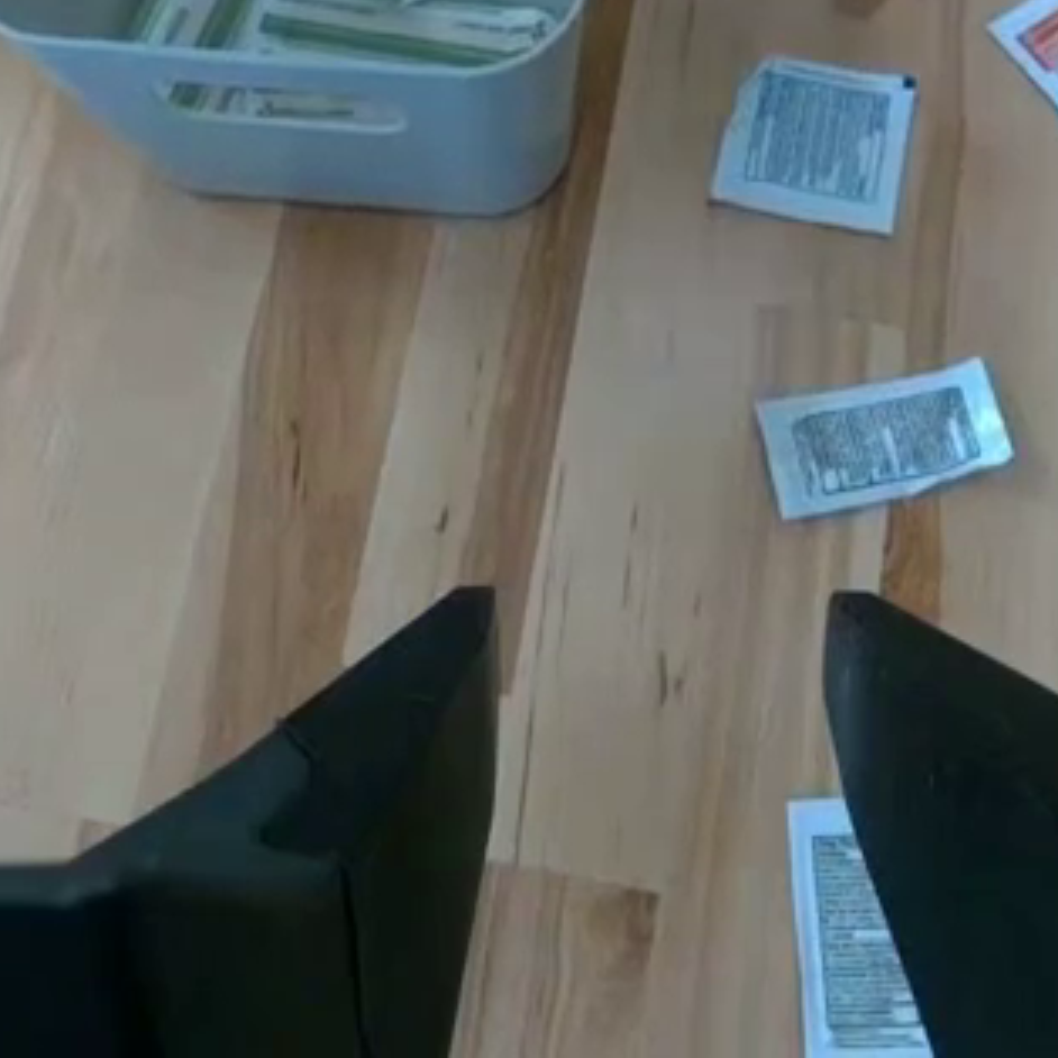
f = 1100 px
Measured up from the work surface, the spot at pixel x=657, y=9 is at 0.00 m.
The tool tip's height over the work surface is 0.17 m.
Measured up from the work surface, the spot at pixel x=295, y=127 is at 0.05 m.
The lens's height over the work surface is 0.28 m.
